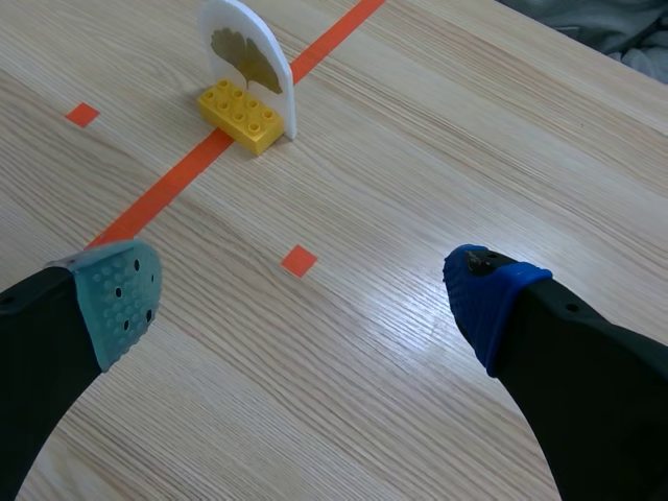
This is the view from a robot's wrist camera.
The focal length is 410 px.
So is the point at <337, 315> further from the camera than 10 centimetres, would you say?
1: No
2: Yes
2

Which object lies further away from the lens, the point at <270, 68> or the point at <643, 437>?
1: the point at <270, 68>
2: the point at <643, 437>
1

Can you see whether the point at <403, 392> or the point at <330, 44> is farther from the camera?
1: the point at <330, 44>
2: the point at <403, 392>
1

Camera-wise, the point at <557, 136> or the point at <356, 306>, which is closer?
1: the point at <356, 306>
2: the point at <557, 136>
1

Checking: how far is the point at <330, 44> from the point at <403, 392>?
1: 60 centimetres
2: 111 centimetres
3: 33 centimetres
3

